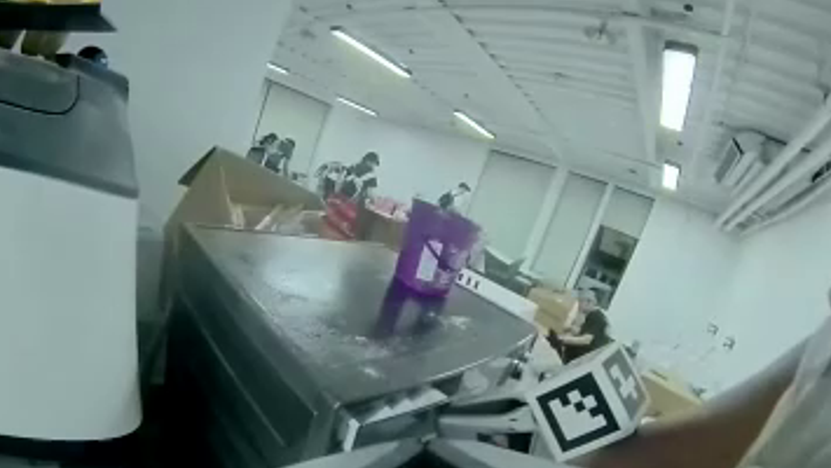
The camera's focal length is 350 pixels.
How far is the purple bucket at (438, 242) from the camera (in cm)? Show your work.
Real size ≈ 13.7 cm
Edge pixels: (403, 239), (464, 263)
Size in the image = √((464 − 403)² + (263 − 239)²) = 66 px
Depth = focal length × real size / size in the image = 350 × 13.7 / 66 = 72.7 cm
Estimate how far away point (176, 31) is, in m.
1.041
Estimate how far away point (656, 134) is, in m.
3.225
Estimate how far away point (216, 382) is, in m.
0.471
